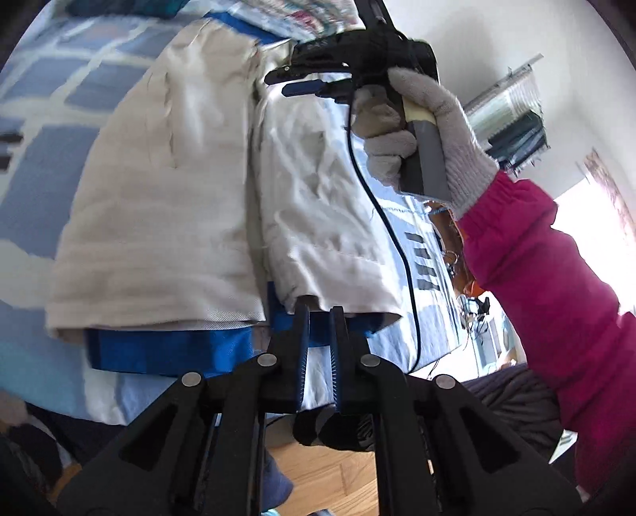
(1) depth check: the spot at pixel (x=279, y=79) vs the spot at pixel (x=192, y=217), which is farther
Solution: the spot at pixel (x=279, y=79)
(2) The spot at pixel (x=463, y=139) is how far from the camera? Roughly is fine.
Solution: 153mm
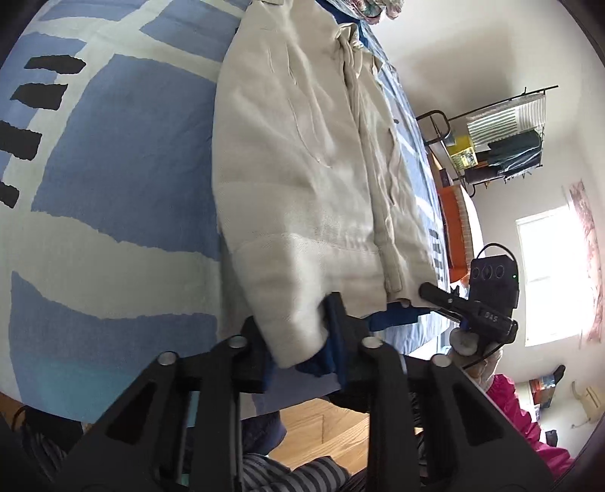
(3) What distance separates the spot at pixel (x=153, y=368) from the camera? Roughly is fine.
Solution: 59mm
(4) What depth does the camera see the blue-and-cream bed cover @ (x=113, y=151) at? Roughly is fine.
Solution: 86mm
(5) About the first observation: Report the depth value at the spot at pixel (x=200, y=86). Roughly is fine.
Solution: 232mm
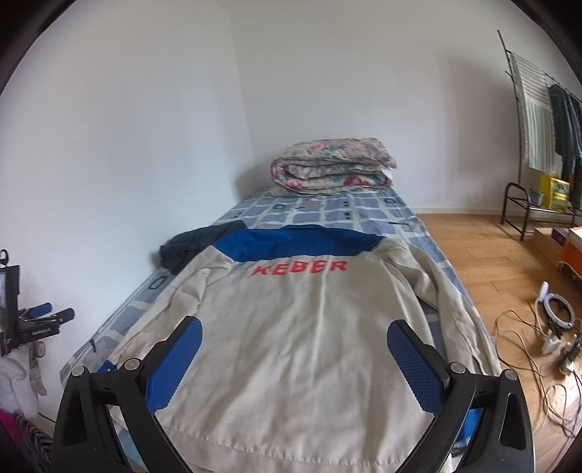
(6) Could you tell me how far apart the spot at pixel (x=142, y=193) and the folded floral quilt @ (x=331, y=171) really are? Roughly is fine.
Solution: 1013mm
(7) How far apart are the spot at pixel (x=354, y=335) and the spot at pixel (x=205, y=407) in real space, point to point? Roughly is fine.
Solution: 292mm
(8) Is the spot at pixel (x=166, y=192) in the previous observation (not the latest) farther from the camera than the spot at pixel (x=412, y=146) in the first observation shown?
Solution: no
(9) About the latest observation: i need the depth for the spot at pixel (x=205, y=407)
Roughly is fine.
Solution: 275mm
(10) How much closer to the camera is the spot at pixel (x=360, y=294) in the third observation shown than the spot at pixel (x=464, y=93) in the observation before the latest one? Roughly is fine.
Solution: 1078mm
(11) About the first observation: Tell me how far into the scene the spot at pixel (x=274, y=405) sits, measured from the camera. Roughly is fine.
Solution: 64mm
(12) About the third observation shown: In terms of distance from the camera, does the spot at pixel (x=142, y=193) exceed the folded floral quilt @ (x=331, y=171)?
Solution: no
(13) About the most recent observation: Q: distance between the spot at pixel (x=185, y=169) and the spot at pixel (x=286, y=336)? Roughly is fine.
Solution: 942mm
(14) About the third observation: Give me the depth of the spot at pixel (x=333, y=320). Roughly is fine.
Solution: 424mm
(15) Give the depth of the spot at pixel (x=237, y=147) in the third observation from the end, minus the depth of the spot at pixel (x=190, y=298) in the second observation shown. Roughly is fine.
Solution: 116mm
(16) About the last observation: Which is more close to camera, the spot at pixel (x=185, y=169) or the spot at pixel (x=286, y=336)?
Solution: the spot at pixel (x=286, y=336)
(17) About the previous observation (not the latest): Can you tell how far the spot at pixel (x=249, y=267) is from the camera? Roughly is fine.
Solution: 98mm
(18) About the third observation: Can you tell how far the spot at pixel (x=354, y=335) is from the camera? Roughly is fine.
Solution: 380mm
